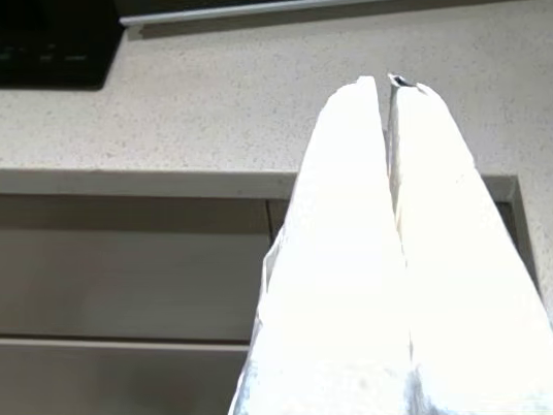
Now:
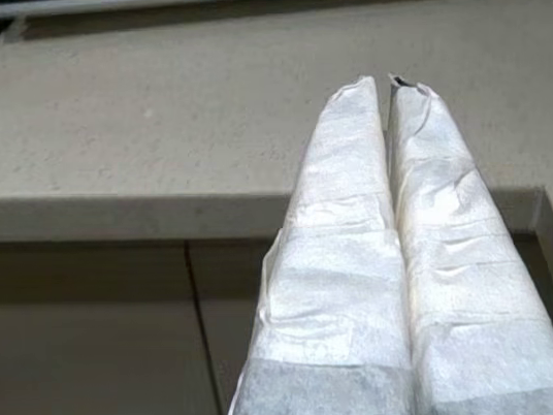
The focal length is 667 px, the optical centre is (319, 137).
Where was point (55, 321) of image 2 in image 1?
[171, 244]
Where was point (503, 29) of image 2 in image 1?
[506, 38]
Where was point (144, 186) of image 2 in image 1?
[244, 165]
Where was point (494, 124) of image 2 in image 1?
[488, 124]
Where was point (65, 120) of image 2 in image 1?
[183, 110]
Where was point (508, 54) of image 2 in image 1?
[506, 62]
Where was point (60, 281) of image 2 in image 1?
[178, 219]
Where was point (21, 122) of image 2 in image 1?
[153, 111]
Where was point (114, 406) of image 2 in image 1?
[206, 300]
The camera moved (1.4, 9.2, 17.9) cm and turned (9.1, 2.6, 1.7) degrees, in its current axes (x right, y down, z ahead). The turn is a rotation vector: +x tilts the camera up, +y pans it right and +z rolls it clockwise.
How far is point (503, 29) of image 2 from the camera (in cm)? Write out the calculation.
Match in image 1: (506, 38)
Lens distortion: small
Corrected for the turn = (506, 38) rotated by (-9.1, -2.6, -1.7) degrees = (470, 140)
Parallax in y = 140 - 29 = 111 px
Pixels from centre = 140 - 137 = 3 px
Depth = (focal length * move down - pixels from centre * move ahead) / parallax = (667 * 9.2 - 3 * 17.9) / 111 = (6136.4 - 53.7) / 111 = 6082.7 / 111 = 54.8 cm
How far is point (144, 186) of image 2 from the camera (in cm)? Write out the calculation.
Match in image 1: (244, 165)
Lens distortion: small
Corrected for the turn = (244, 165) rotated by (-9.1, -2.6, -1.7) degrees = (214, 276)
Parallax in y = 276 - 186 = 90 px
Pixels from centre = 276 - 137 = 139 px
Depth = (focal length * move down - pixels from centre * move ahead) / parallax = (667 * 9.2 - 139 * 17.9) / 90 = (6136.4 - 2488.1) / 90 = 3648.3 / 90 = 40.5 cm
